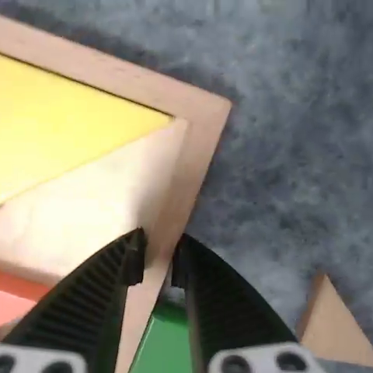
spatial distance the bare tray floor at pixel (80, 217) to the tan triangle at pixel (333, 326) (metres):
0.100
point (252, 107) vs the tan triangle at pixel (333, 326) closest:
point (252, 107)
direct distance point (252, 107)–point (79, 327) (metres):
0.079
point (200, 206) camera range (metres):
0.122
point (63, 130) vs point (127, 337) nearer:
point (63, 130)
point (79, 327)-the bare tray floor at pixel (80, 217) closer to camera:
point (79, 327)
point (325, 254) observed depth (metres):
0.129
